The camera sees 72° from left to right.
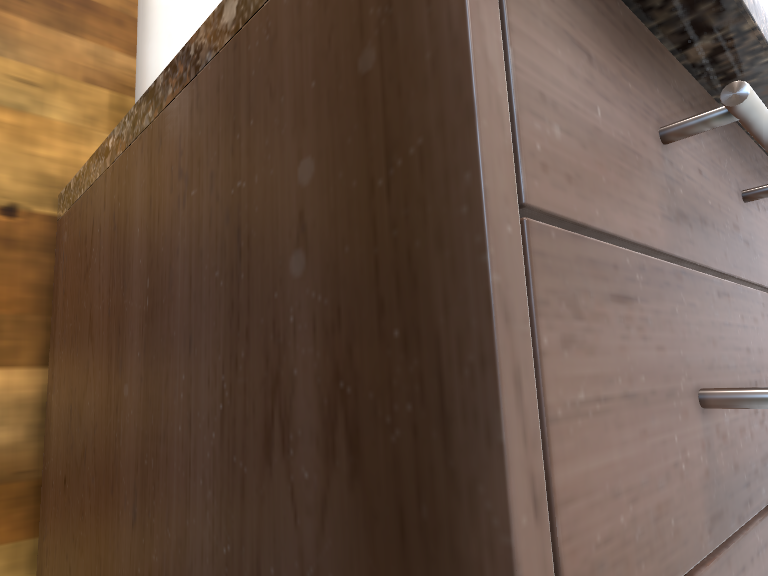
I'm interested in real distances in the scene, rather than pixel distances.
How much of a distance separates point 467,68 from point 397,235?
5.7 centimetres

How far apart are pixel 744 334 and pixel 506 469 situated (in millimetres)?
268

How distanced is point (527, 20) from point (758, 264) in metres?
0.31

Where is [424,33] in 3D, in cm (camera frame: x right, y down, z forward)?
(1.4, -8.6, 17.8)

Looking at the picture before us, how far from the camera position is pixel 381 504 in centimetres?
17.5

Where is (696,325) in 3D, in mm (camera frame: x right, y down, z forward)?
(159, 19, 267)

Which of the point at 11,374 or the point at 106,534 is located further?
the point at 11,374

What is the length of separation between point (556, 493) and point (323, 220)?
129mm

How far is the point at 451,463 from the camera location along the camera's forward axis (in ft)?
0.51

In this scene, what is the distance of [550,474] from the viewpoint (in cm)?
15.6

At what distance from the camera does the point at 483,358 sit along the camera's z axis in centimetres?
15.0

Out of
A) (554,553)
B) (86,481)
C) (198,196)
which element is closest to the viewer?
(554,553)

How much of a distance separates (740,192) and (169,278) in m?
0.40

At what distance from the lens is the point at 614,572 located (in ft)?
0.56

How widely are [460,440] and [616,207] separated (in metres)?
0.13

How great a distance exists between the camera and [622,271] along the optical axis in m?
0.21

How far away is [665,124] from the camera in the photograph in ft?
0.94

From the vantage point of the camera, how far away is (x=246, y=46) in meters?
0.28

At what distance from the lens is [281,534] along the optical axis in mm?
216

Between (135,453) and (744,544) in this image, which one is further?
(135,453)

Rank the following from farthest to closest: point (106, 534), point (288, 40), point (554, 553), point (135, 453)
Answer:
point (106, 534) > point (135, 453) > point (288, 40) > point (554, 553)

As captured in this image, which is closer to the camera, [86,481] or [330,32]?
[330,32]

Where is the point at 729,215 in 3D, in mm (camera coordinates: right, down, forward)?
(230, -48, 350)
